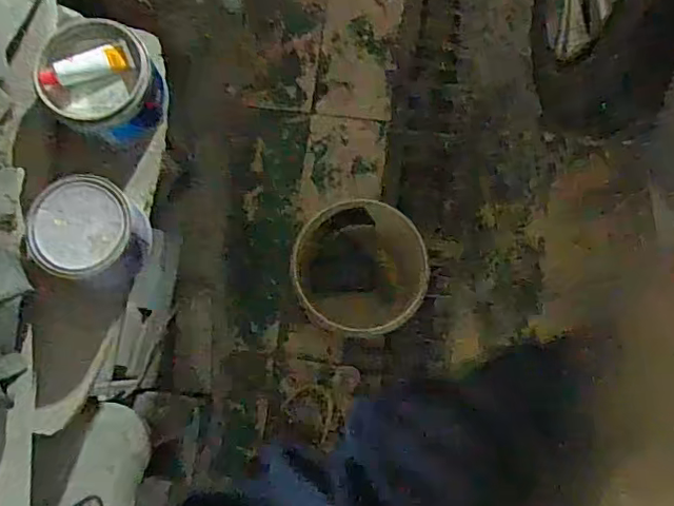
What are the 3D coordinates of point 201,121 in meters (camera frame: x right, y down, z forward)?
(-0.342, -0.331, 1.510)

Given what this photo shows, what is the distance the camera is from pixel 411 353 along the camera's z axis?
1378mm

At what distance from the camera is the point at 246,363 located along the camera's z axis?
1.413 m

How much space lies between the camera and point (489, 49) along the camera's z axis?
1.656 meters

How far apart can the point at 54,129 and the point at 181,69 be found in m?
0.662

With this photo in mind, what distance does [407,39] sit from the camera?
165.3cm

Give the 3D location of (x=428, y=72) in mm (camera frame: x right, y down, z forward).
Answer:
(252, -499, 1651)

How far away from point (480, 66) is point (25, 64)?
1.191 meters

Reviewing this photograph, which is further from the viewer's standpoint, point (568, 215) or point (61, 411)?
point (568, 215)

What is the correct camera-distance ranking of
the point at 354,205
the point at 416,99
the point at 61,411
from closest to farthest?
the point at 61,411, the point at 354,205, the point at 416,99

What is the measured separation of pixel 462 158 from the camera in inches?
61.05

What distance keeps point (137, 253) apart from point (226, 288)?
72.0cm

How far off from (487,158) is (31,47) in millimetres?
1090

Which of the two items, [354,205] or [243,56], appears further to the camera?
[243,56]

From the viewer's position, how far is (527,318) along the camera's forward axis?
1446 mm

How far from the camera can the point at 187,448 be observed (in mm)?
1307

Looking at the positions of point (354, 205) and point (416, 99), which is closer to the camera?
point (354, 205)

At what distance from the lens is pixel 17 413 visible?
77.7cm

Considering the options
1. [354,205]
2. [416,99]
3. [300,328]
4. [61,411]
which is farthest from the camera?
[416,99]

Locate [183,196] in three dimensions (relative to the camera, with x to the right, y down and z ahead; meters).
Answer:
(-0.379, -0.139, 1.478)

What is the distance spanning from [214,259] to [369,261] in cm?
41.7

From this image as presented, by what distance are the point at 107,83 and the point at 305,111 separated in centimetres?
78.2

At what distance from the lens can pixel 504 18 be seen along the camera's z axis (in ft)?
5.491
